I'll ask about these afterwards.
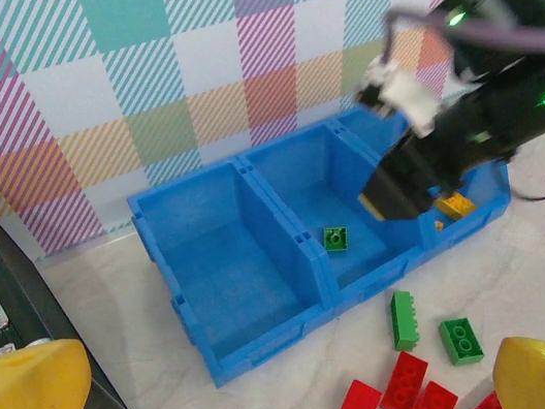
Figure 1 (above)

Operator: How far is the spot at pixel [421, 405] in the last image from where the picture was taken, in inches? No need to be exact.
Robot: 16
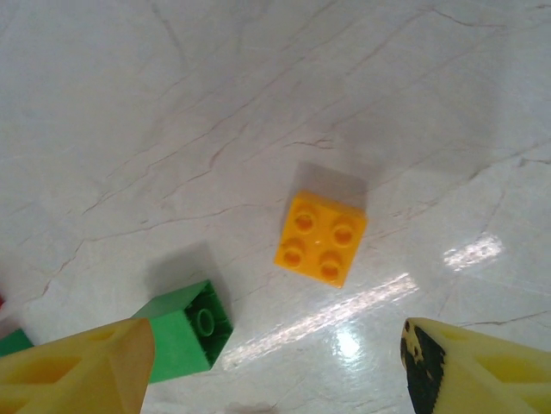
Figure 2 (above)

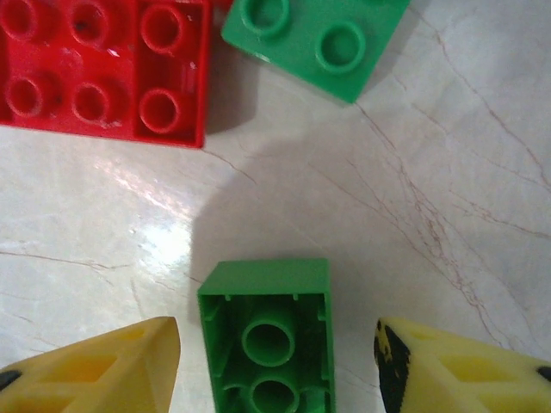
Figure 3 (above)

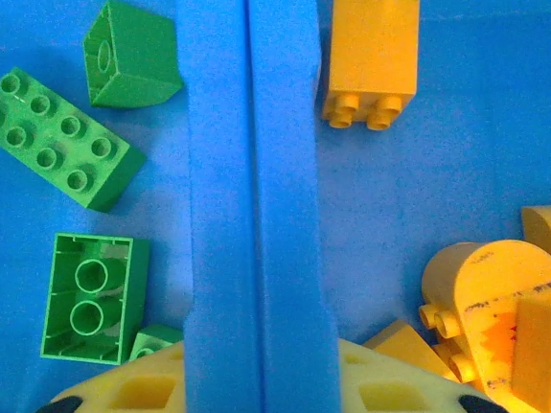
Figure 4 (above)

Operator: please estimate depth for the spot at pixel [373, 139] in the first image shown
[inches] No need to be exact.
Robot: 27
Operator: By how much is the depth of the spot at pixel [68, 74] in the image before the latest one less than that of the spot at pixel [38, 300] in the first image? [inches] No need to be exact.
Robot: 15
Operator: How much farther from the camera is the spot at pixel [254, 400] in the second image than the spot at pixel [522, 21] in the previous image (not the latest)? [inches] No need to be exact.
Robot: 4
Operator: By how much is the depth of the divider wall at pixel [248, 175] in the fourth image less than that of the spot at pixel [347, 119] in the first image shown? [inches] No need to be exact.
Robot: 22
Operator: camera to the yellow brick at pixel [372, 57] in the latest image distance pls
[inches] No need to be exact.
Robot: 5
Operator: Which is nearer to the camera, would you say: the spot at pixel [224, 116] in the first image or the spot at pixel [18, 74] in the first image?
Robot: spot at pixel [18, 74] in the first image
